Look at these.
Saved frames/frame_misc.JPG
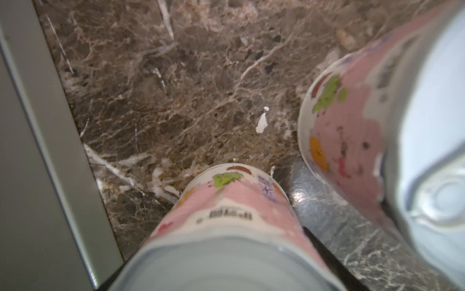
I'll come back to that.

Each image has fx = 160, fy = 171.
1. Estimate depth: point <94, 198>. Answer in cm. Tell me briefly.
Roughly 10.4cm from the viewpoint.
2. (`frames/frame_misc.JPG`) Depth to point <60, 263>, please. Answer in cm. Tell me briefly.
8.3cm, roughly.
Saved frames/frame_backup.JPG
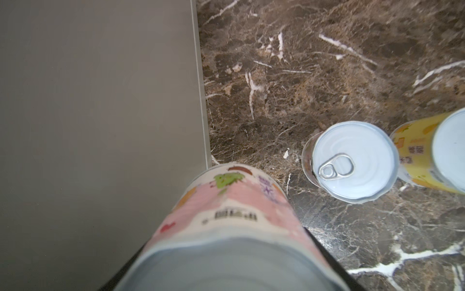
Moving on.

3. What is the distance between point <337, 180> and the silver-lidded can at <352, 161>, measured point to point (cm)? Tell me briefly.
Estimated: 2.3cm.
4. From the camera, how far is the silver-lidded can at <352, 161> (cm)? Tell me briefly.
About 15.9cm from the camera.
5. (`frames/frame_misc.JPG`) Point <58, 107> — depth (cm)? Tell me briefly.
I'd say 9.5cm.
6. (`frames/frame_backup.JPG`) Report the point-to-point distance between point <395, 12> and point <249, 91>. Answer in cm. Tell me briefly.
Close to 21.0cm.
